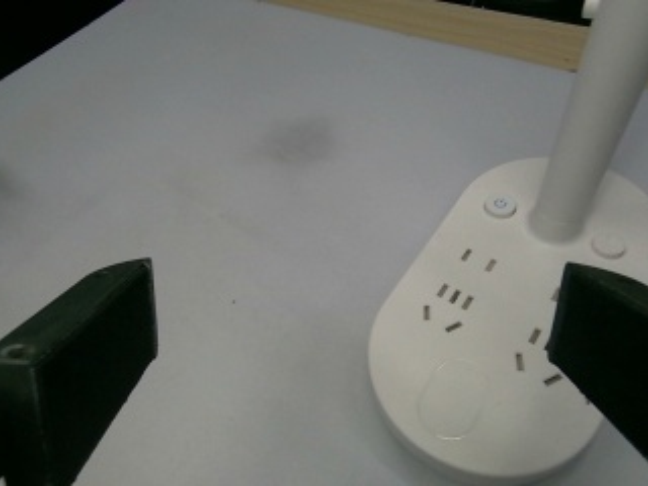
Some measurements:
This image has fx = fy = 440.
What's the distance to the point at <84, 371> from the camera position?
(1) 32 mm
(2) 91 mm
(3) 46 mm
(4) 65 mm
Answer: (4) 65 mm
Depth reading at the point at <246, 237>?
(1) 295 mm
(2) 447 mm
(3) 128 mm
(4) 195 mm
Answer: (1) 295 mm
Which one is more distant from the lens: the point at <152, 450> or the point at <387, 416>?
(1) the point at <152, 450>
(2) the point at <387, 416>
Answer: (1) the point at <152, 450>
